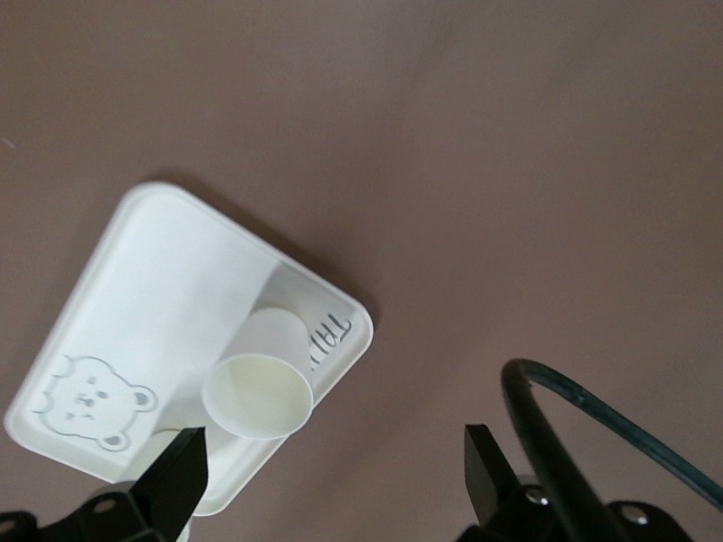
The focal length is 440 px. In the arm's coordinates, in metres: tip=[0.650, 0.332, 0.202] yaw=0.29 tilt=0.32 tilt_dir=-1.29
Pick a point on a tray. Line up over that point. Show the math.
Tray: at (174, 277)
Going straight down, the gripper lands at: (347, 238)
Error right in the image ≈ -0.143 m
Error up in the image ≈ -0.030 m
Image right, in the arm's axes = (cos(yaw), sin(yaw)) = (cos(0.29), sin(0.29)) = (0.958, 0.286)
Image up, in the arm's axes = (-sin(yaw), cos(yaw)) = (-0.286, 0.958)
Move = error right · image right + error up · image up = -0.143 · (0.958, 0.286) + (-0.030) · (-0.286, 0.958) = (-0.128, -0.070) m
New position = tip + move = (0.650, 0.332) + (-0.128, -0.070) = (0.522, 0.262) m
Length of the move = √((-0.128)² + (-0.070)²) = 0.146 m
Already lined up (within 0.02 m)? 0.146 ≥ 0.02, so no
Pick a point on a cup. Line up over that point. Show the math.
Cup: at (264, 405)
Going straight down, the gripper lands at: (347, 238)
Error right in the image ≈ -0.060 m
Error up in the image ≈ -0.097 m
Image right, in the arm's axes = (cos(yaw), sin(yaw)) = (cos(0.29), sin(0.29)) = (0.958, 0.286)
Image up, in the arm's axes = (-sin(yaw), cos(yaw)) = (-0.286, 0.958)
Move = error right · image right + error up · image up = -0.060 · (0.958, 0.286) + (-0.097) · (-0.286, 0.958) = (-0.030, -0.110) m
New position = tip + move = (0.650, 0.332) + (-0.030, -0.110) = (0.620, 0.222) m
Length of the move = √((-0.030)² + (-0.110)²) = 0.114 m
Already lined up (within 0.02 m)? 0.114 ≥ 0.02, so no
